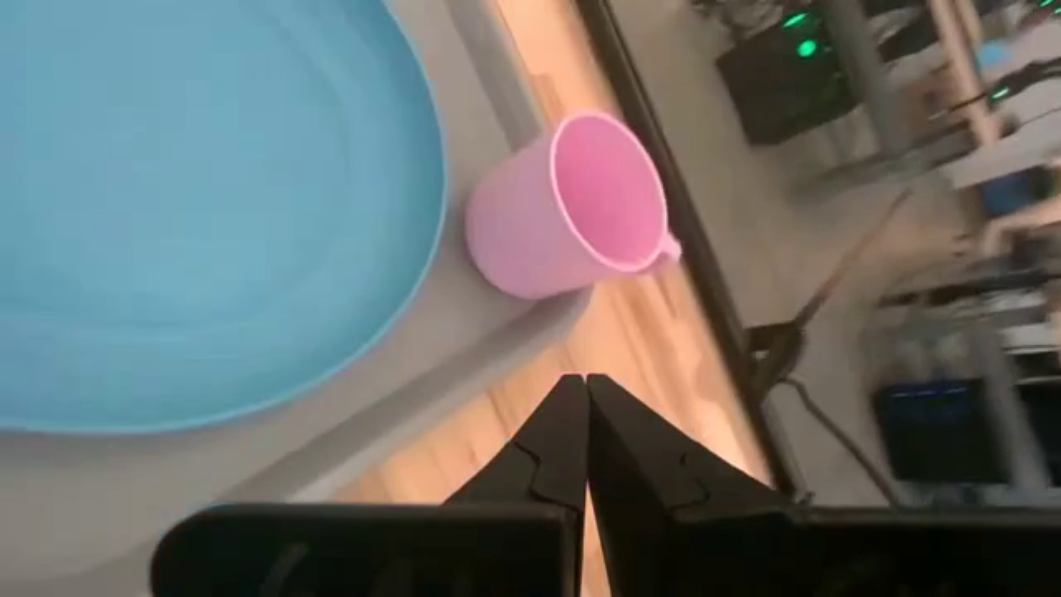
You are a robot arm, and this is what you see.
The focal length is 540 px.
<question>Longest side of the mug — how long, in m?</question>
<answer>I'd say 0.115 metres.</answer>
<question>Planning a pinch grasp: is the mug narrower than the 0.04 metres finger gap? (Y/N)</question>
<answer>N</answer>
